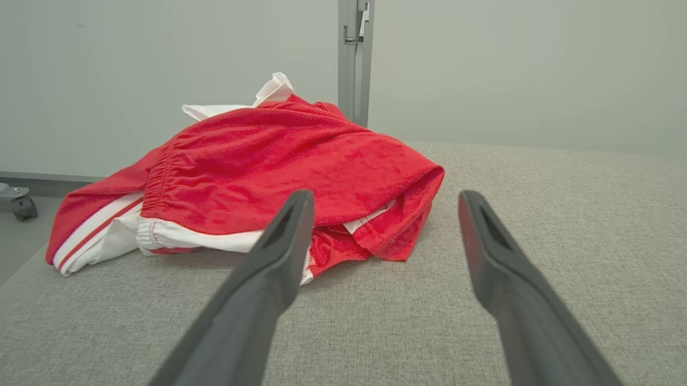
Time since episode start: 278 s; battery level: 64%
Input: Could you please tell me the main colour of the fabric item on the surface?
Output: Red
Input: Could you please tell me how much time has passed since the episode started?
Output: 278 seconds have passed since the episode started.
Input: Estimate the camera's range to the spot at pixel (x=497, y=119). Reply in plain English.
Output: The estimated depth of the spot at pixel (x=497, y=119) from the camera is 0.726 m.
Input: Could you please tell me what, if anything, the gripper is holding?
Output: The gripper doesn't appear to be holding anything.
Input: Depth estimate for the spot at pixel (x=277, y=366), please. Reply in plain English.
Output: The depth of the spot at pixel (x=277, y=366) is 0.205 m.
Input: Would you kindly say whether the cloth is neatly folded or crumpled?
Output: Crumpled
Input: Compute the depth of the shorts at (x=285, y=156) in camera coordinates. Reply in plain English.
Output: The depth of the shorts at (x=285, y=156) is 0.302 m.
